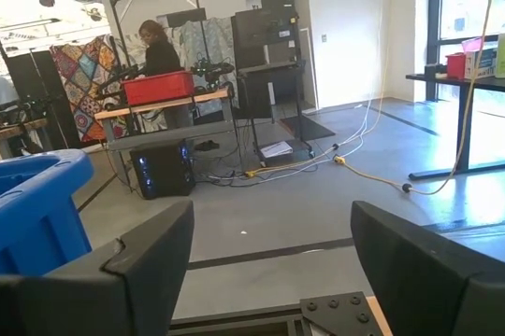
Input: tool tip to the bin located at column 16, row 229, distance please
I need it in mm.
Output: 129mm
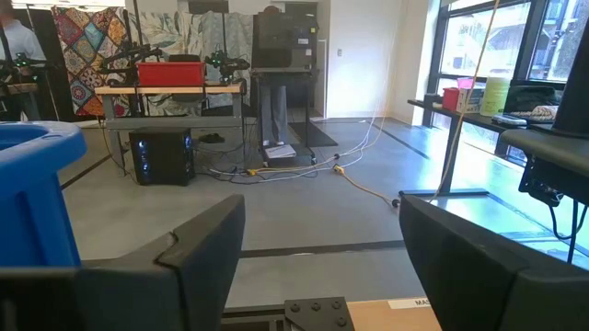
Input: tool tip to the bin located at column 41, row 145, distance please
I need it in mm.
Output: 162mm
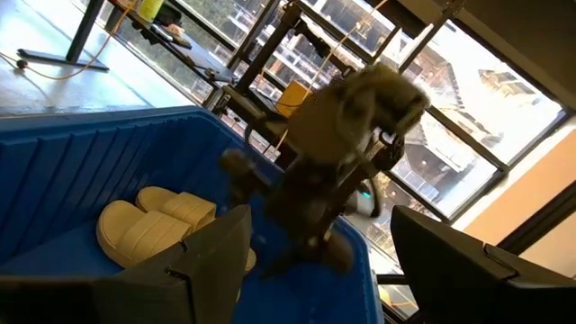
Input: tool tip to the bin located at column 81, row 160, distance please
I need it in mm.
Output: 328mm
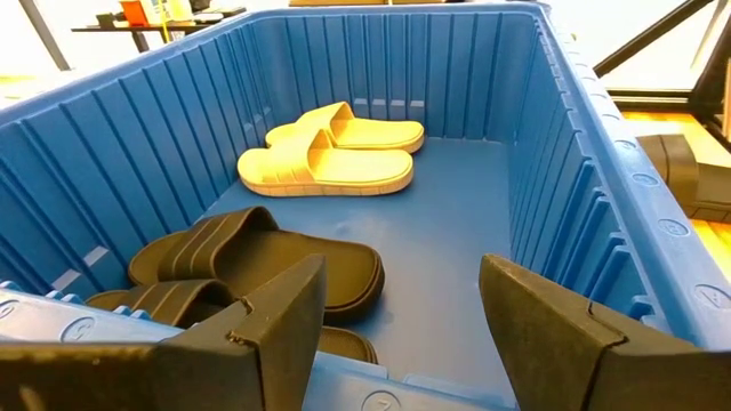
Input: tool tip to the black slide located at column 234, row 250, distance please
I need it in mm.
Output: 289mm
